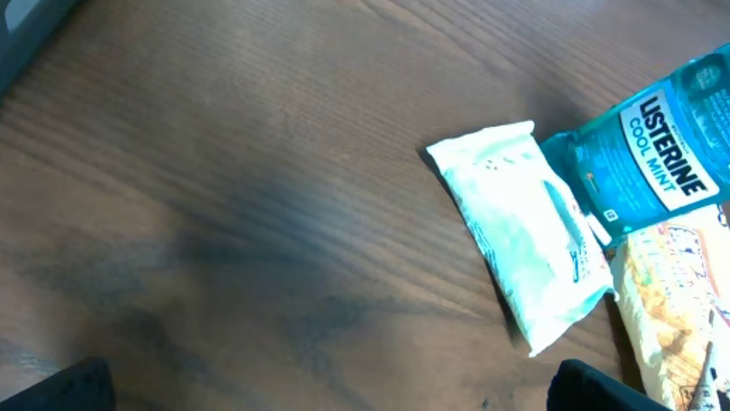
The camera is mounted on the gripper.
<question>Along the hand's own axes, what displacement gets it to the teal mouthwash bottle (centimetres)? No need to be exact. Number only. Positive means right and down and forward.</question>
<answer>+17, -1, +14</answer>
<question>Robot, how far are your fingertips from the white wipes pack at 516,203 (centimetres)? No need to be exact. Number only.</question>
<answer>18</answer>
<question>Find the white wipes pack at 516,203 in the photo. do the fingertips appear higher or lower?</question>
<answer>lower</answer>
